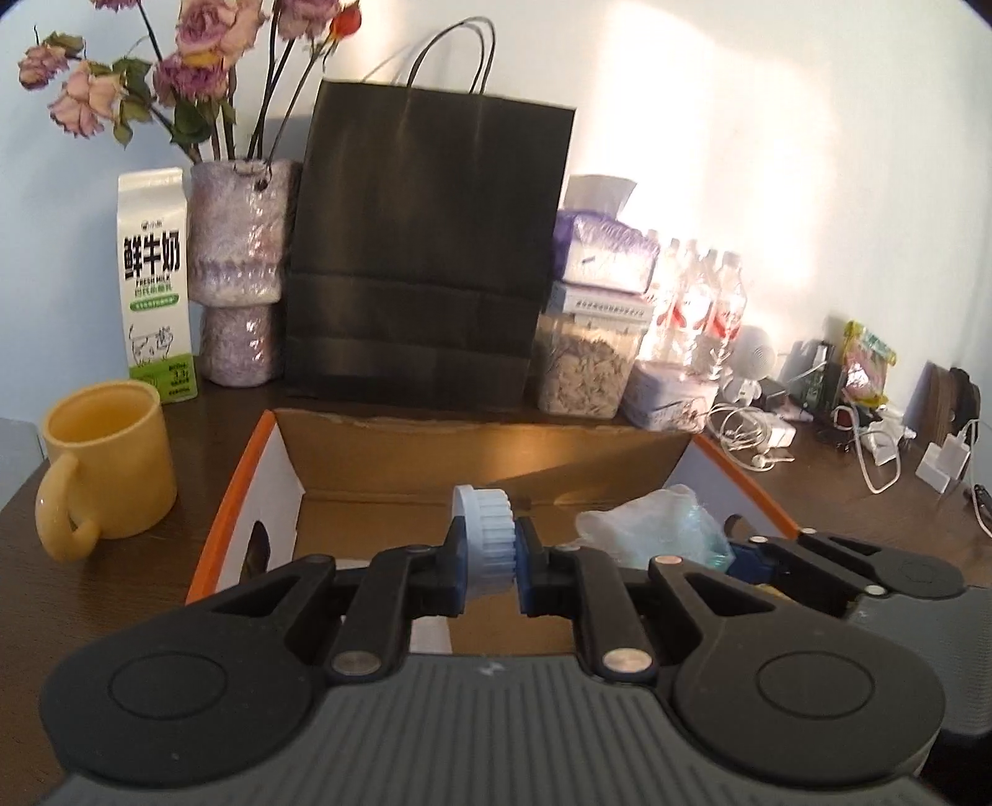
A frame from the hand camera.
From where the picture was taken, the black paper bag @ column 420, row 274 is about 43 centimeters away.
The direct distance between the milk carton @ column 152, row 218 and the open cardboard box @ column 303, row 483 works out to 29 centimeters.
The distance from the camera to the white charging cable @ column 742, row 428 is 54 centimeters.
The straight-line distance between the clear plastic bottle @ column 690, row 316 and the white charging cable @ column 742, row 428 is 16 centimeters.
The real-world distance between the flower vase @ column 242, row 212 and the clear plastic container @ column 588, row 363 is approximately 39 centimeters.
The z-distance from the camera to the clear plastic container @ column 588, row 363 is 49 centimeters.
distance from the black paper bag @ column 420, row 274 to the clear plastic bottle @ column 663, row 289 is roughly 31 centimeters
